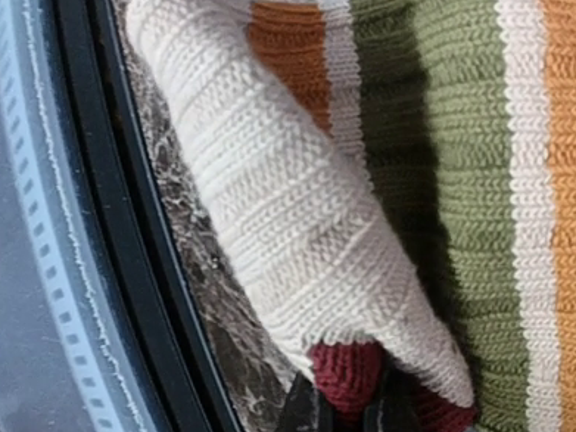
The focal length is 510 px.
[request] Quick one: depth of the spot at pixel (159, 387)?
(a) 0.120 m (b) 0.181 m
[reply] (b)
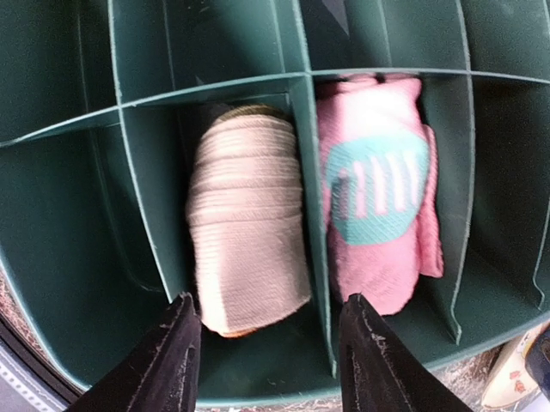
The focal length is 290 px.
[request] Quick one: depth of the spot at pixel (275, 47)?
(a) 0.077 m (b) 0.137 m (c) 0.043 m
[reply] (b)
